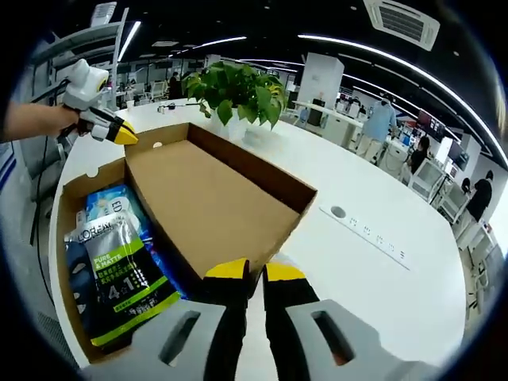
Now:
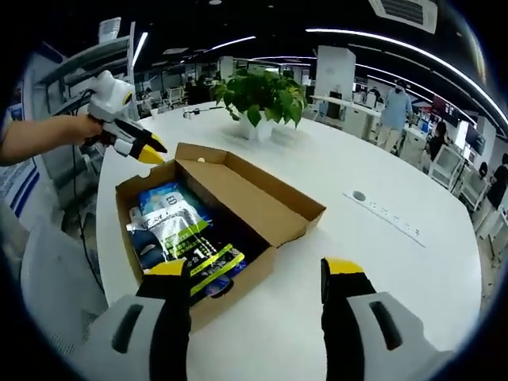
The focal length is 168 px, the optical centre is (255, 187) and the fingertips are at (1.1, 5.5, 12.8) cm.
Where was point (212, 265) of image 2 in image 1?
[142, 301]
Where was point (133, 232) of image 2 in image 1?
[69, 244]
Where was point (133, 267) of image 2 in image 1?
[62, 289]
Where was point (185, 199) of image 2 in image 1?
[131, 207]
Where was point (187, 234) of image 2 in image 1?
[119, 255]
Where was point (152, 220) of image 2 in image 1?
[89, 231]
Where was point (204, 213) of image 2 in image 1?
[145, 228]
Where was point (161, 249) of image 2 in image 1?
[91, 271]
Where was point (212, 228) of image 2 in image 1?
[151, 248]
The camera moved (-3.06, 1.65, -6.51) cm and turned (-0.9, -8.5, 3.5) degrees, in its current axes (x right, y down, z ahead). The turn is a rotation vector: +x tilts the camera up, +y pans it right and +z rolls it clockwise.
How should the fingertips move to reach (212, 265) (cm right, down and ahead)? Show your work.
Same point in image 1: (142, 301)
Lens distortion: too large to triangulate
Depth ~ 18.2 cm
Right of the camera ~ -5.1 cm
Down from the camera ~ 9.4 cm
Offset = (right, down, depth) - fingertips = (-5.1, 9.4, 18.2) - (1.1, 5.5, 12.8) = (-6.2, 3.9, 5.4) cm
Between the fingers? no
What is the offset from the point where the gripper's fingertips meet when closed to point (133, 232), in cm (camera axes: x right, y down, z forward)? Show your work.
Same point in image 1: (69, 244)
Lens distortion: too large to triangulate
Depth ~ 20.0 cm
Right of the camera ~ -18.5 cm
Down from the camera ~ 6.8 cm
Offset = (right, down, depth) - fingertips = (-18.5, 6.8, 20.0) - (1.1, 5.5, 12.8) = (-19.6, 1.3, 7.2) cm
Between the fingers? no
